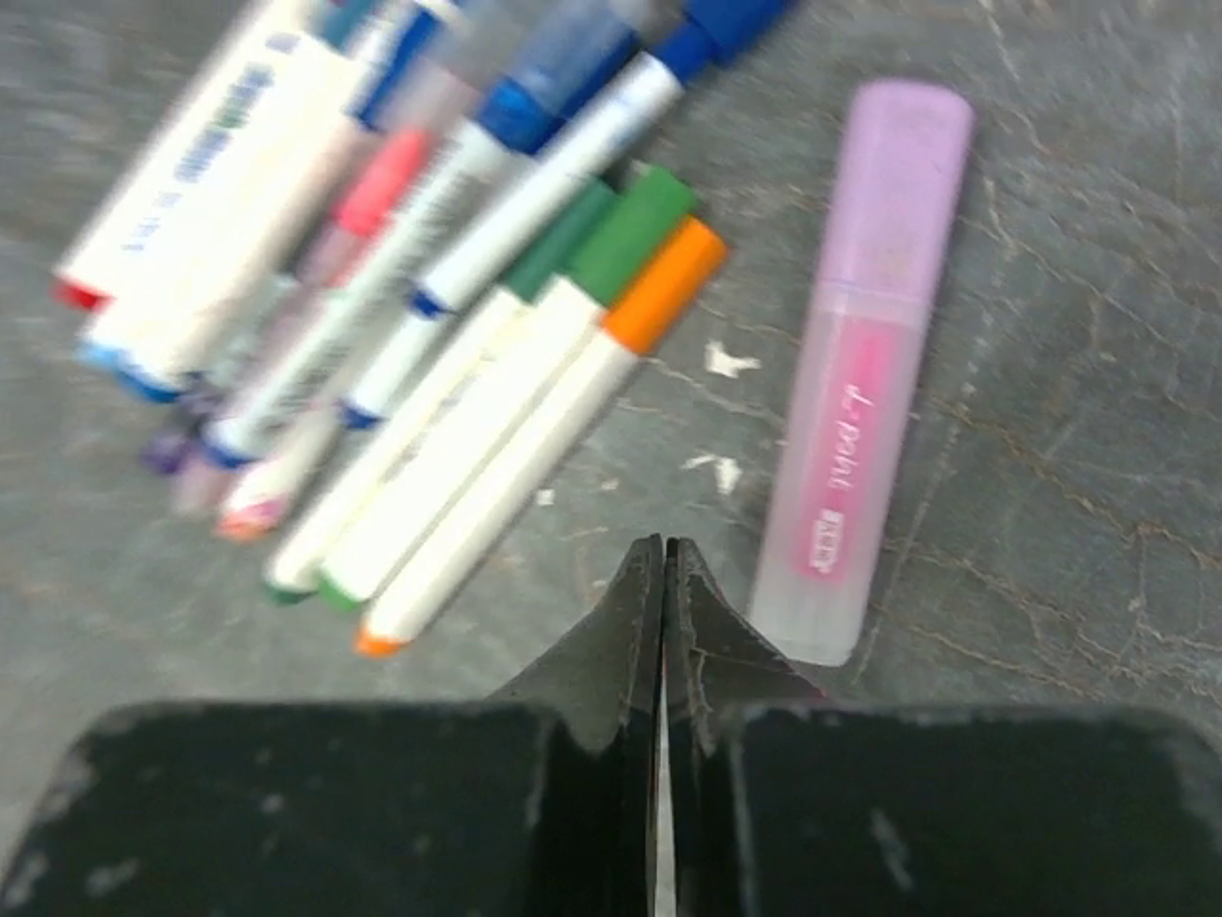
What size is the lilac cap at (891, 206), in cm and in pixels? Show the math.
Physical span: about 4.2 cm
Endpoints: (870, 299), (920, 83)
Span in the image = sqrt((920 - 870)^2 + (299 - 83)^2) = 222 px
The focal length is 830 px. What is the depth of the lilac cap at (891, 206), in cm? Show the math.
Depth = focal length * physical span / span in the image = 830 * 4.2 / 222 = 15.7 cm
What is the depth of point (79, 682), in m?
0.21
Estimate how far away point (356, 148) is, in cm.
17.8
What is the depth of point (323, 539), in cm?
18.7
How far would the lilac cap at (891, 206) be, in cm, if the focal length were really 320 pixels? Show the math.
Depth = focal length * physical span / span in the image = 320 * 4.2 / 222 = 6.1 cm
